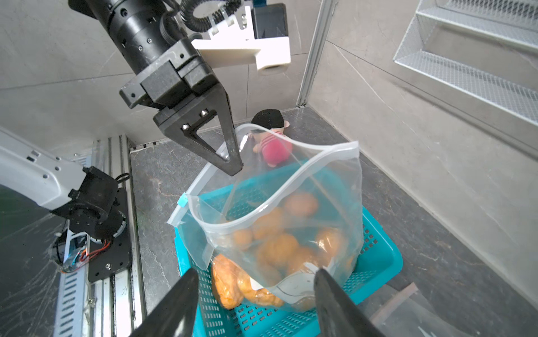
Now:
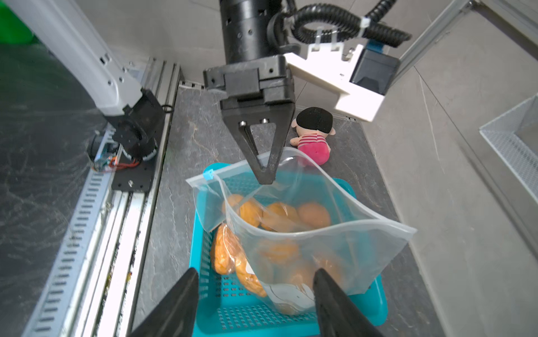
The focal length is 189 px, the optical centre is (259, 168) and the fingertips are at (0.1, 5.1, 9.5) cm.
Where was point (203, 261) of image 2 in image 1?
[208, 304]
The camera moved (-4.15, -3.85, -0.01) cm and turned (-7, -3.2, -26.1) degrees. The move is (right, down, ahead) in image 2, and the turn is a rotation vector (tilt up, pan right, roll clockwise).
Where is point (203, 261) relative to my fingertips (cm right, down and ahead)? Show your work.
Match in image 1: (208, 304)
Lens distortion: small, but non-square pixels can throw off triangulation
Depth by eye: about 30.4 cm
Right of the camera: about -9.0 cm
Down from the camera: about 13.9 cm
From the fingertips = (right, down, depth) - fingertips = (-9.0, 13.9, 30.4) - (0.1, 5.1, 9.5) = (-9.1, 8.8, 20.9) cm
Would the fingertips close on that exact spot? no
